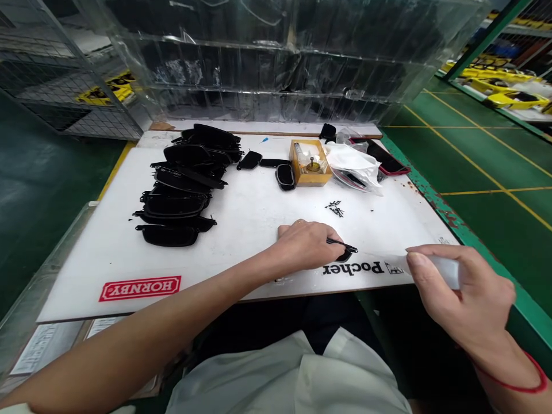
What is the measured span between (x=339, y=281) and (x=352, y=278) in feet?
0.069

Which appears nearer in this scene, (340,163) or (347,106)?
(340,163)

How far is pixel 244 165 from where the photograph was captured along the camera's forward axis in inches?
14.52

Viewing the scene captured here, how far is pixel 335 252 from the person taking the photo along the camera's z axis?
8.07 inches

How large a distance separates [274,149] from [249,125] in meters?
0.131

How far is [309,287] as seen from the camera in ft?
0.801

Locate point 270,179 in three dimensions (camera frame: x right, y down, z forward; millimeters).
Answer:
(-10, -72, 358)

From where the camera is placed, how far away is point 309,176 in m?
0.314

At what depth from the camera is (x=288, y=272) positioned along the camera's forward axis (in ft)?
0.564

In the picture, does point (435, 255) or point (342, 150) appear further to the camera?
point (342, 150)

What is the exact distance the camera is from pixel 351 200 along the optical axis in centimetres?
34.2

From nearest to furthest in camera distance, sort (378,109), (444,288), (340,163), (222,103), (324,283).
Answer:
(444,288) < (324,283) < (340,163) < (222,103) < (378,109)

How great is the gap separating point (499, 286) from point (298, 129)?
20.12 inches

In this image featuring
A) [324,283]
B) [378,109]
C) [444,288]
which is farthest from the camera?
[378,109]

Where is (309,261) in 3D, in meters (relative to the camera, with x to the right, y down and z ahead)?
(0.035, 0.074, 0.181)

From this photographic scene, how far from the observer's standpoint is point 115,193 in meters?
0.301

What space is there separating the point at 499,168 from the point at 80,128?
2.265 metres

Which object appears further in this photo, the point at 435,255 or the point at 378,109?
the point at 378,109

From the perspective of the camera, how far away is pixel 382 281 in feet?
0.840

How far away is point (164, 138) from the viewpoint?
413 millimetres

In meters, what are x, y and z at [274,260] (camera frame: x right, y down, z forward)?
(-0.001, 0.068, 0.170)

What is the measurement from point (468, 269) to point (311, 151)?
0.324 m

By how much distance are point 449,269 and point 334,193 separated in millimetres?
228
